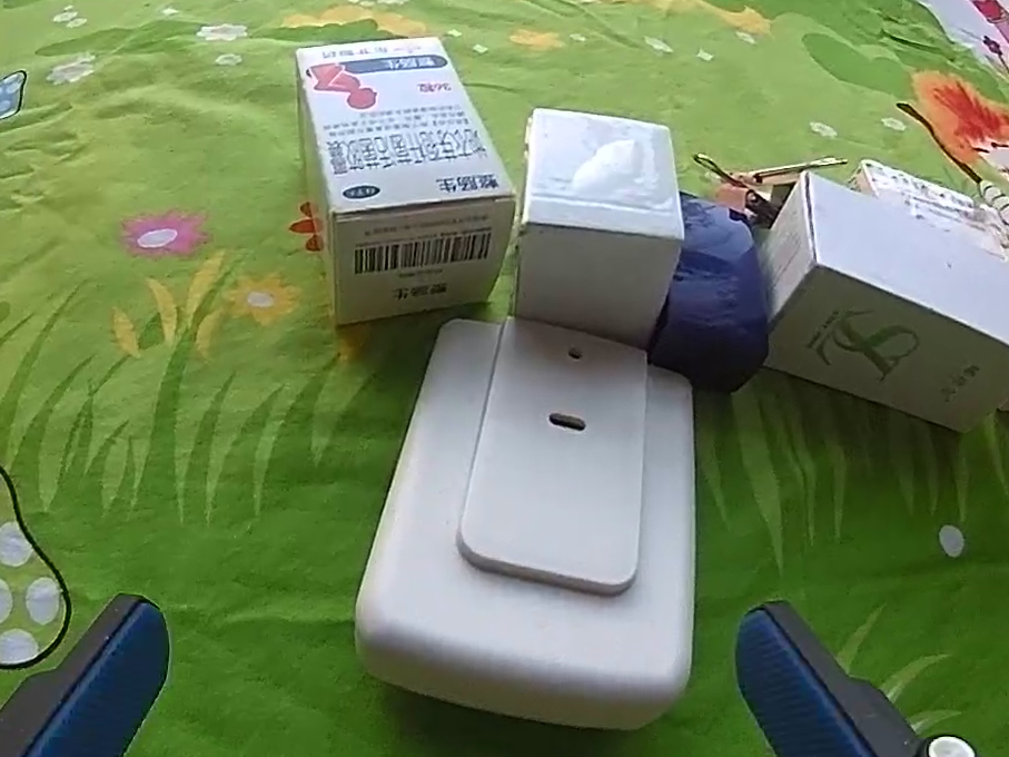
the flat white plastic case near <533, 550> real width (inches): 2.4
